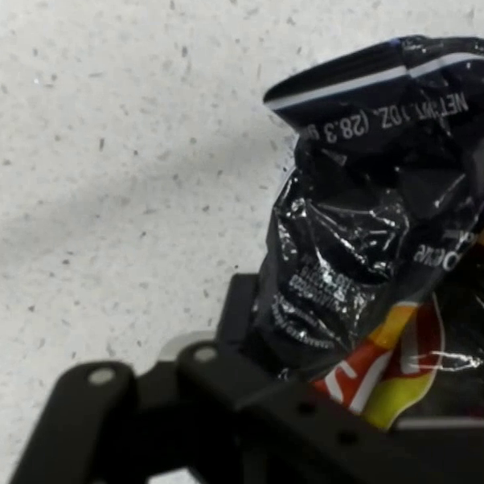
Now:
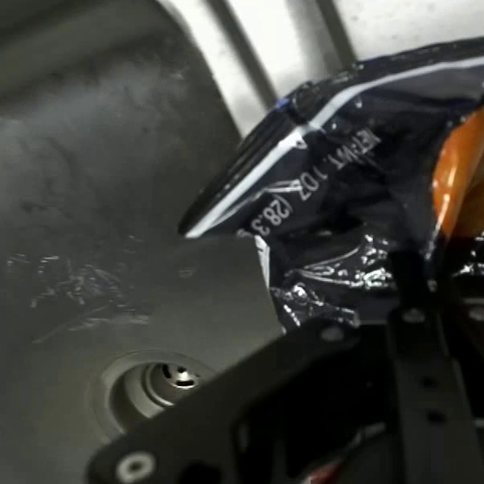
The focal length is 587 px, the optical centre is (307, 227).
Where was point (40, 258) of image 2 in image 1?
out of view
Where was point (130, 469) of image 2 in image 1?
on the gripper
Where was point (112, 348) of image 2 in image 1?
out of view
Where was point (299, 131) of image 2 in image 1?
moved
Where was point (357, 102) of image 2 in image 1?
moved
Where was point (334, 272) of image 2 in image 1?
moved
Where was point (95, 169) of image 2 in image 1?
out of view
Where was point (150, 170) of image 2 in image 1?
out of view
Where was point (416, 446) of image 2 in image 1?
on the gripper
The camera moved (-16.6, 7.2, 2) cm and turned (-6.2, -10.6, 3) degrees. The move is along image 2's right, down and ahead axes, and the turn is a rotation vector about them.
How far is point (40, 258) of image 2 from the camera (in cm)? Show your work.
Match in image 1: out of view, so can't triangulate
Depth by eye ~ 39.2 cm
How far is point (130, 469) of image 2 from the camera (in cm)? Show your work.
Match in image 1: it moves with the camera, so can't triangulate
Depth by eye ~ 8.5 cm
